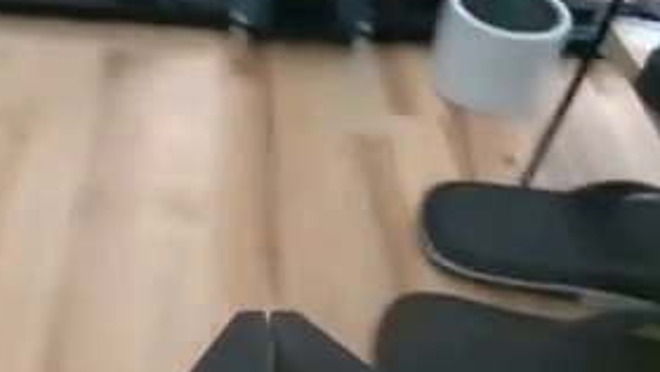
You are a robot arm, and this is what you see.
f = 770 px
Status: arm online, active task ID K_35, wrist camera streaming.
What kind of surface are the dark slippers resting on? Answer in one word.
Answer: Floor
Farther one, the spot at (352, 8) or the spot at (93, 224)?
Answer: The spot at (352, 8).
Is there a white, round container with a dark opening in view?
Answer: Yes, there is a white, round container with a dark opening near the top right.
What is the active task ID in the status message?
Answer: The active task ID is K_35.
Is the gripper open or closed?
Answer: The gripper looks closed, with its two dark fingers meeting.
